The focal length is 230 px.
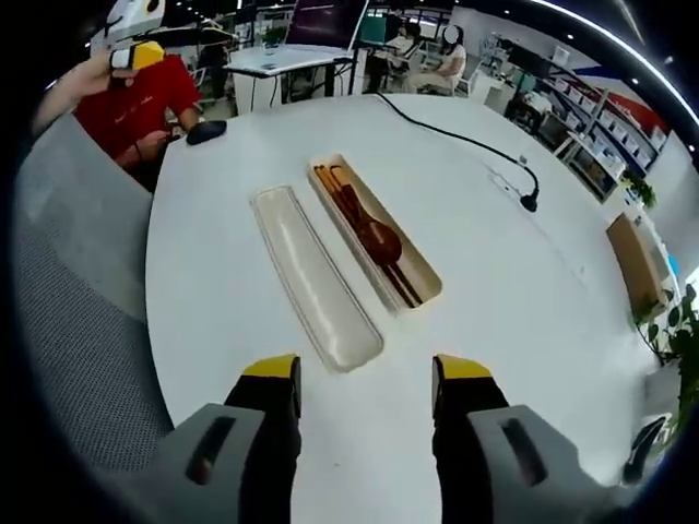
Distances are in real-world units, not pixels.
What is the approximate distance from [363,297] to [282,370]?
13.4 centimetres

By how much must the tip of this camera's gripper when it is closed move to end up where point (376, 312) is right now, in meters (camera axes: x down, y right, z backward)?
(-0.003, 0.003, -0.084)

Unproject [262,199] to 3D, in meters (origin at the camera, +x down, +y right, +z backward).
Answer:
(-0.075, -0.129, -0.277)

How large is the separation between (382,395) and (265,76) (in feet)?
1.929

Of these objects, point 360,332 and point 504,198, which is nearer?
point 360,332

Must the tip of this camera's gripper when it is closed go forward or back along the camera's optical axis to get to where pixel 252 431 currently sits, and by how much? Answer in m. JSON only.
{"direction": "back", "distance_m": 0.078}

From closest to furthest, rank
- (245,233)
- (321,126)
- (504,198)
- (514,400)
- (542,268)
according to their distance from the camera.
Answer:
(514,400) → (245,233) → (542,268) → (504,198) → (321,126)

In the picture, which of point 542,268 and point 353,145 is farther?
point 353,145

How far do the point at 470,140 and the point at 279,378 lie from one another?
497 mm

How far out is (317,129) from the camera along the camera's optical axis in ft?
1.312

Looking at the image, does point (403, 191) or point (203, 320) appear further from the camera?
point (403, 191)

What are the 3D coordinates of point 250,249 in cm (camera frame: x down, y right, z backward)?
(-0.8, -12.2, -23.4)

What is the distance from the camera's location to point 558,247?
30.1 centimetres

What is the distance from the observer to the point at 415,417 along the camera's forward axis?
15.9cm

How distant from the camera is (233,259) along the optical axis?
8.83 inches

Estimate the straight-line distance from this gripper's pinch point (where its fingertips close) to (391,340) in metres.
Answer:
0.075

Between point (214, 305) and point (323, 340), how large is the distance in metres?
0.116

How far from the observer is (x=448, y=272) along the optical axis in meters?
0.245

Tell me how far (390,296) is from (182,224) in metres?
0.283

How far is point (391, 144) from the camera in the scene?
389mm

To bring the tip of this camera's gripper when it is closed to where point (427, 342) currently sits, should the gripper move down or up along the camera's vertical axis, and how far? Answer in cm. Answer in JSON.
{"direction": "down", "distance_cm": 2.5}

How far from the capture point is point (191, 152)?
340 millimetres

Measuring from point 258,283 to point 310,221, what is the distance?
96mm

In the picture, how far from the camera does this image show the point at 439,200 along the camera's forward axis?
0.313 m

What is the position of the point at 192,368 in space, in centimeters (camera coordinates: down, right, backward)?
(10.5, -15.8, -15.4)

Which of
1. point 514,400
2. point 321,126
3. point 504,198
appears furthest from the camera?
point 321,126

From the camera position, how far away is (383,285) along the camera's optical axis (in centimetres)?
22.2
